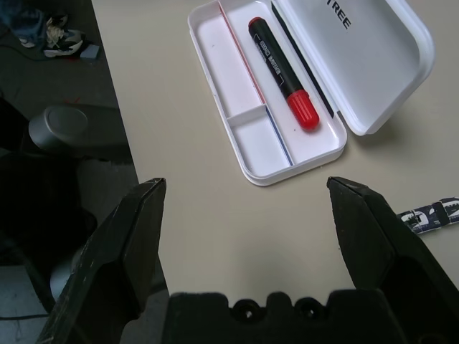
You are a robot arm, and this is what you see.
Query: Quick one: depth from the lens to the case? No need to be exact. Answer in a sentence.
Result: The distance between the lens and the case is 19 centimetres.
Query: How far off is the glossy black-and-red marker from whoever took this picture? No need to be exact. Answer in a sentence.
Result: The distance from the camera to the glossy black-and-red marker comes out to 23 centimetres.
